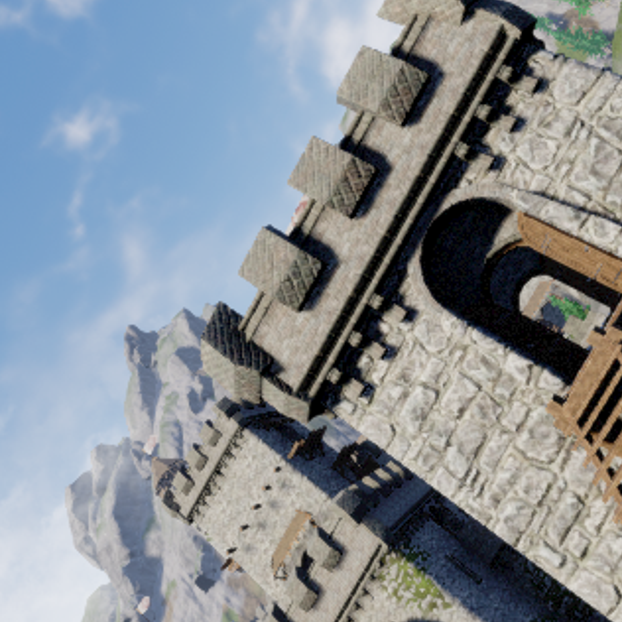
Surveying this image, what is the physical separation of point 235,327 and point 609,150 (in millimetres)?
9512

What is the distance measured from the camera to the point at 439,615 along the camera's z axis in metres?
41.2

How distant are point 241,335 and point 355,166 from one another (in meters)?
5.09

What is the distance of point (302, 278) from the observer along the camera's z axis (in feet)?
49.6

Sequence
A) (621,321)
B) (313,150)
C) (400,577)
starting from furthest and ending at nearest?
(400,577)
(313,150)
(621,321)

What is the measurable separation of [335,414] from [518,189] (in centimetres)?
704

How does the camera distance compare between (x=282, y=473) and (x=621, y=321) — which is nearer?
(x=621, y=321)

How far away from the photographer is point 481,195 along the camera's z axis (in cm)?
1435

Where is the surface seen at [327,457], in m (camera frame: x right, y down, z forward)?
(1.49, 13.09, 62.73)

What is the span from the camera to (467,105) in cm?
1419

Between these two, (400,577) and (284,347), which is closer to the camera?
(284,347)

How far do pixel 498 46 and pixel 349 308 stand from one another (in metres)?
6.96

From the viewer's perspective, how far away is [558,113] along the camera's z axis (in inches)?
544

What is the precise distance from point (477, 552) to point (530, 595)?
399cm

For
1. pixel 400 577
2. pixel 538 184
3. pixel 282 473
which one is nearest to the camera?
pixel 538 184

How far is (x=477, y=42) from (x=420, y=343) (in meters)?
7.07

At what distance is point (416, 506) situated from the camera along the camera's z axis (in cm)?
4901

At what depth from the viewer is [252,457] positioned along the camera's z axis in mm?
58278

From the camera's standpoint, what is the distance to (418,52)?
1455 cm

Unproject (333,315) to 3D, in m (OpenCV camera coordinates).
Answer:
(0.53, 0.00, 15.20)

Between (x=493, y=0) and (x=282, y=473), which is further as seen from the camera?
(x=282, y=473)

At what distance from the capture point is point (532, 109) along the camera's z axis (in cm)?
1403

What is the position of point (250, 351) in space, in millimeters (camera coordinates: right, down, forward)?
(-1474, 866, 15802)
